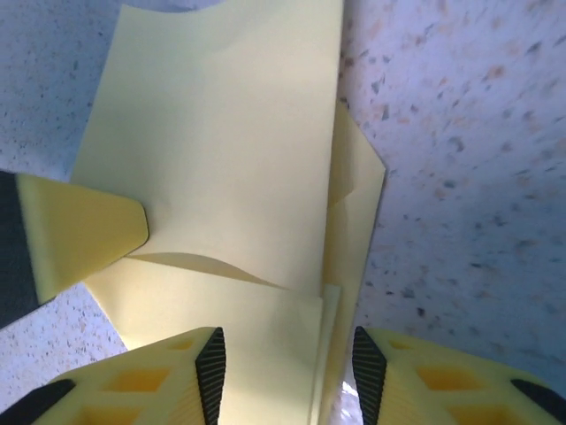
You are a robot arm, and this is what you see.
[INFO] lateral gap from the jaws to the folded layers at [230, 159]: 2.0 cm left
[INFO] the folded layers at [230, 159] forward distance from tips along the gripper's axis: 4.7 cm
[INFO] Image up/down needed from the gripper's centerline for the folded layers at [230, 159]: up
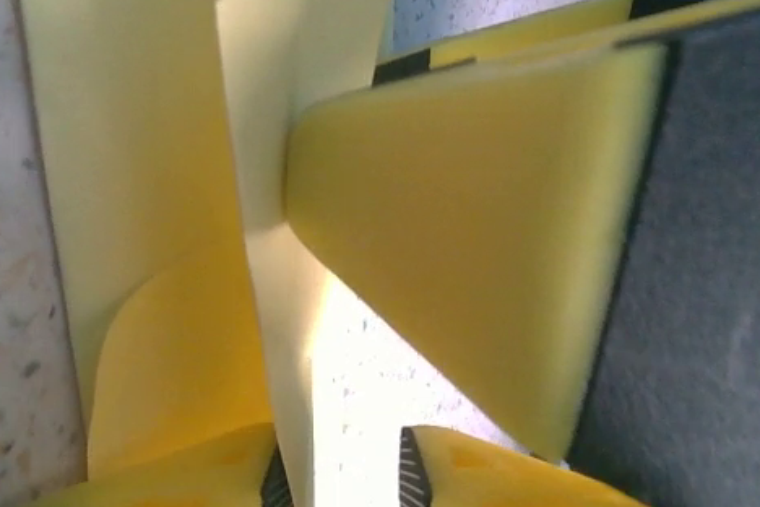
[INFO] lateral gap from the jaws to the paper at [153, 77]: 2.4 cm left
[INFO] the paper at [153, 77] forward distance from tips along the gripper's axis: 0.9 cm
[INFO] Image up/down needed from the gripper's centerline for the paper at [153, 77]: up
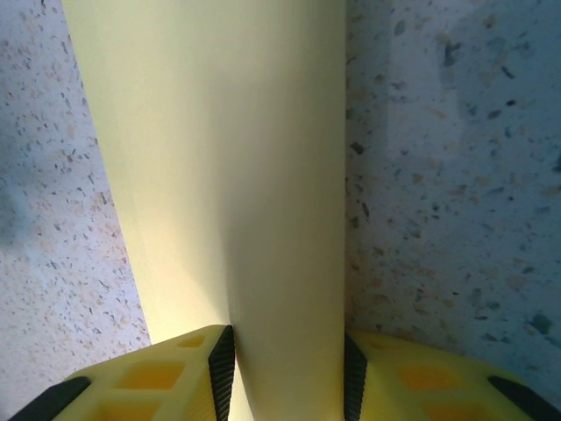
[INFO] lateral gap from the jaws to the sheet at [219, 174]: 1.7 cm left
[INFO] the sheet at [219, 174] forward distance from tips along the gripper's axis: 1.1 cm
[INFO] Image up/down needed from the gripper's centerline for the sheet at [219, 174]: up
